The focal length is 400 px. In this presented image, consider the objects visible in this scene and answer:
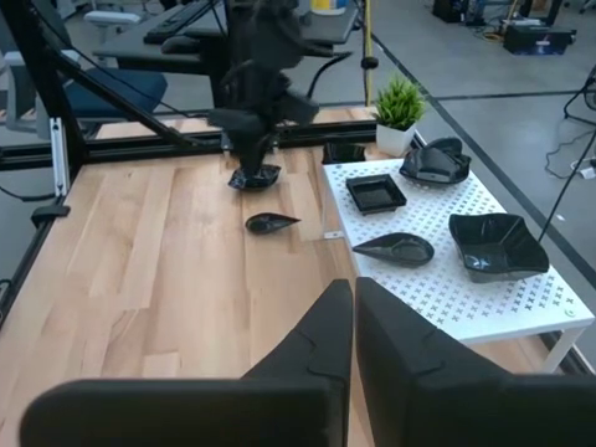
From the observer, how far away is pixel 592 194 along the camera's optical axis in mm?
2213

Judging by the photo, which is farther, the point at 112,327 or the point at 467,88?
the point at 467,88

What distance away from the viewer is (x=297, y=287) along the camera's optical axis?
60.1 cm

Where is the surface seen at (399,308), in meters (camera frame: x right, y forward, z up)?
(0.021, 0.083, -0.018)

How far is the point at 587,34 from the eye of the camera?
436.8 centimetres

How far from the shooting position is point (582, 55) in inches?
153.27

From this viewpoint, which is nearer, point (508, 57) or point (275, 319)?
point (275, 319)

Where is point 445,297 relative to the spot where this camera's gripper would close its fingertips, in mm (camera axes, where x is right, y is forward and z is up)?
(137, 300, -57)

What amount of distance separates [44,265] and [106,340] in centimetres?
20.2

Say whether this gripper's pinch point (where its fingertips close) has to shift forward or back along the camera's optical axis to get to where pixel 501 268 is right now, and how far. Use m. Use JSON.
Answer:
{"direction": "forward", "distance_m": 0.291}

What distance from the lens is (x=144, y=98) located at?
1.364 meters

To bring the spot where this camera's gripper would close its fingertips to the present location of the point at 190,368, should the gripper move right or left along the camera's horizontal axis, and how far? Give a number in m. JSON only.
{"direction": "left", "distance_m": 0.150}

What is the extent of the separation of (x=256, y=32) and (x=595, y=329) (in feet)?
5.837

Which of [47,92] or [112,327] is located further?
[47,92]

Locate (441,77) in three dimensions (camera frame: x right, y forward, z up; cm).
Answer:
(127.8, 351.0, 129.7)

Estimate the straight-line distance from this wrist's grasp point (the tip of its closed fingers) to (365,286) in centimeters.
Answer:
1.3

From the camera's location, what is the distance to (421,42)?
165.51 inches

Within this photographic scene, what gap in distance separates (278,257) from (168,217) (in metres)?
0.226

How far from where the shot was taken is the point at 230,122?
19.33 inches

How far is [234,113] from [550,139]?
2.866 m

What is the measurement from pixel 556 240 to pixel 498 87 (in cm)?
191.9

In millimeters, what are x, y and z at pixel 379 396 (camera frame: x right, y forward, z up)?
(16, 78, -34)

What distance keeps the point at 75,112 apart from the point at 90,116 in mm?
58

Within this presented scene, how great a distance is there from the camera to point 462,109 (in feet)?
9.928

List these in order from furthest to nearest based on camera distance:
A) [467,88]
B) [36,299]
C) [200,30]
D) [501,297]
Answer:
[467,88] → [200,30] → [36,299] → [501,297]

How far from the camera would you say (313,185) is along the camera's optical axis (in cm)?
79.6

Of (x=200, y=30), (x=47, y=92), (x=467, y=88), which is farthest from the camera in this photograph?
(x=467, y=88)
